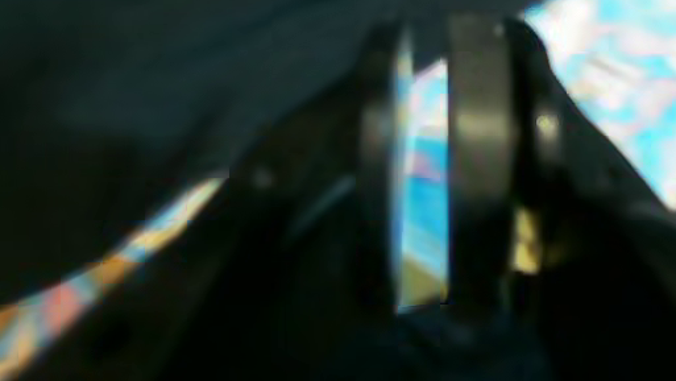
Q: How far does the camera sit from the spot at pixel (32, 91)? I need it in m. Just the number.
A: 0.182
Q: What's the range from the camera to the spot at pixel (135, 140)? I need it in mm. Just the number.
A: 182
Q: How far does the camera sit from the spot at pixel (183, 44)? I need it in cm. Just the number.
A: 18.0
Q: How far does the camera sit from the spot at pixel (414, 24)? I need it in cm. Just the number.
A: 17.9
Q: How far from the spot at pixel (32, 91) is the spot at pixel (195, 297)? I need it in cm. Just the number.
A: 13.1
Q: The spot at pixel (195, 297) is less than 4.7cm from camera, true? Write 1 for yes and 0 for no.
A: 0
